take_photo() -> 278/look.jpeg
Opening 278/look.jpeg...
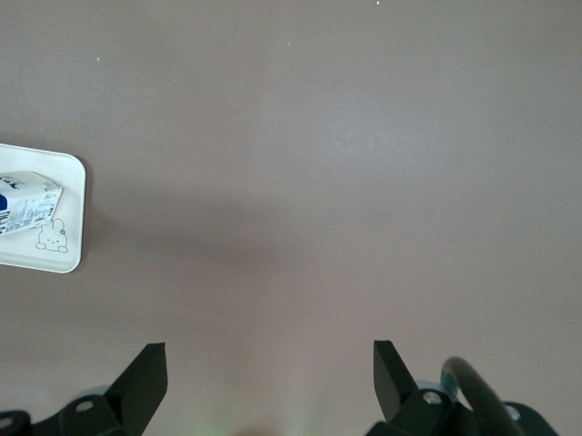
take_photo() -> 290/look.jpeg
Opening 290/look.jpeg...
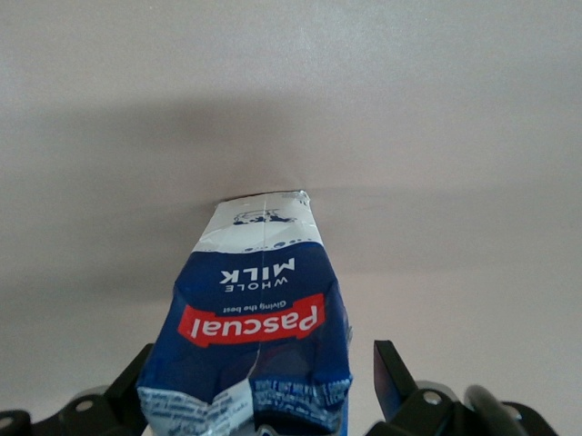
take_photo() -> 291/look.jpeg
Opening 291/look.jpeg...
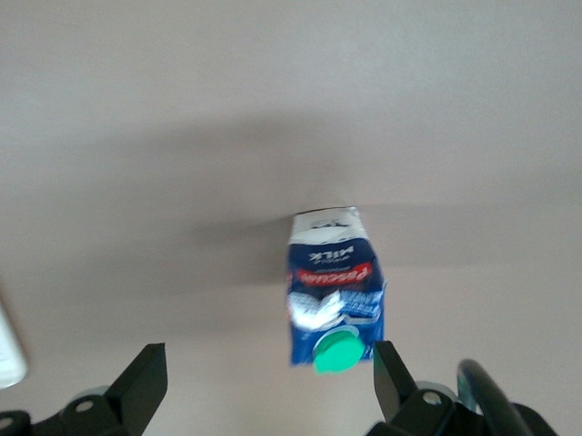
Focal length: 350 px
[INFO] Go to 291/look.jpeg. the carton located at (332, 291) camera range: 239 millimetres
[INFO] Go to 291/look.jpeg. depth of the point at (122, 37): 361 millimetres
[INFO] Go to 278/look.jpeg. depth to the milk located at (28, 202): 548 millimetres
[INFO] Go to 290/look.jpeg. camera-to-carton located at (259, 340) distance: 118 millimetres
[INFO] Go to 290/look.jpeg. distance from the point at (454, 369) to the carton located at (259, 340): 328 millimetres
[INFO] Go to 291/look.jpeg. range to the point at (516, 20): 344 millimetres
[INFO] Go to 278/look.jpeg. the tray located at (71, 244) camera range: 638 millimetres
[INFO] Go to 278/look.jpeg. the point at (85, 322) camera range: 667 millimetres
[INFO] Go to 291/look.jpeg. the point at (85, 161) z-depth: 405 millimetres
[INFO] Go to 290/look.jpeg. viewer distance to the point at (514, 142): 281 millimetres
